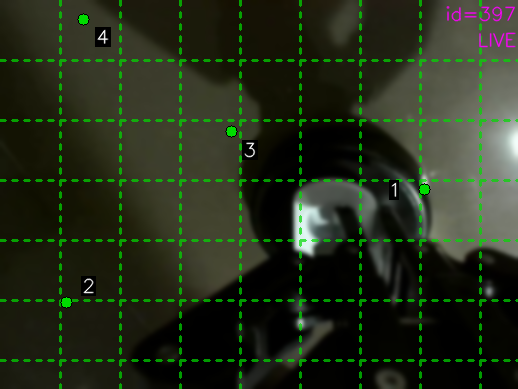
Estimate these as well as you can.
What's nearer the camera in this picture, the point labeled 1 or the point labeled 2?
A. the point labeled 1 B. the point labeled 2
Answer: A
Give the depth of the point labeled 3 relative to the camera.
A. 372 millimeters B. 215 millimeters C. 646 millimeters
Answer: B
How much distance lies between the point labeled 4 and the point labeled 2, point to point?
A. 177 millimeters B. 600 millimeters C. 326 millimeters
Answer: A
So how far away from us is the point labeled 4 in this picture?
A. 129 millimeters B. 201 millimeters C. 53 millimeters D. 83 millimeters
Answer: B
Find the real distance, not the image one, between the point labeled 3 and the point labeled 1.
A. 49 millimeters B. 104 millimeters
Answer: B
